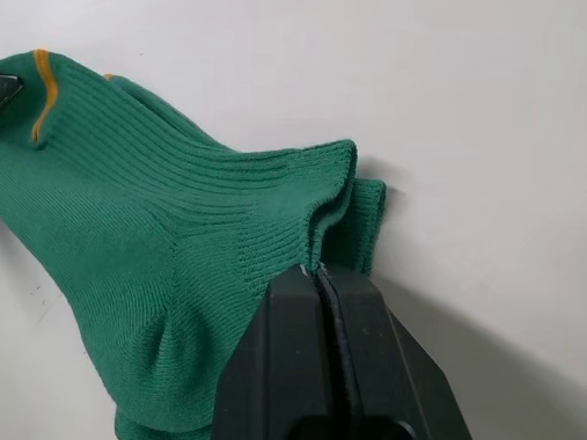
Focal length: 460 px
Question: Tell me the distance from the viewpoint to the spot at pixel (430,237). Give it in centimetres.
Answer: 11.4 cm

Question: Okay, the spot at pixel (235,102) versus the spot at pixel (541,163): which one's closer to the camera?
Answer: the spot at pixel (541,163)

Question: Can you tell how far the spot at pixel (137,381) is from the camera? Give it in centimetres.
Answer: 12.0 cm

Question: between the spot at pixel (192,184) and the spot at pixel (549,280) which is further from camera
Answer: the spot at pixel (192,184)

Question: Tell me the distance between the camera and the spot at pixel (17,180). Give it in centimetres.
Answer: 19.7 cm

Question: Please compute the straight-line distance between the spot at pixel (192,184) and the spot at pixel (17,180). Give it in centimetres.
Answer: 10.0 cm

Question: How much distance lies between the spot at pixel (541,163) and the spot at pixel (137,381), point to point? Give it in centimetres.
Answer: 11.8 cm

